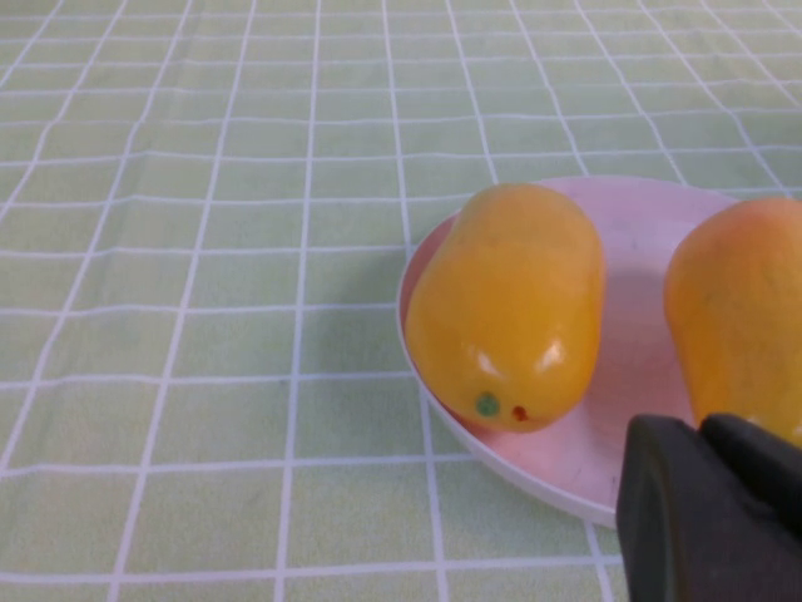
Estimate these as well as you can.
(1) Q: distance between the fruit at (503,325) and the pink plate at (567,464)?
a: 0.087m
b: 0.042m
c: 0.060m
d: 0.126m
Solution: c: 0.060m
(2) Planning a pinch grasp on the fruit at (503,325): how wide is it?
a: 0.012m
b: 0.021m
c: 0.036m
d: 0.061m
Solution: d: 0.061m
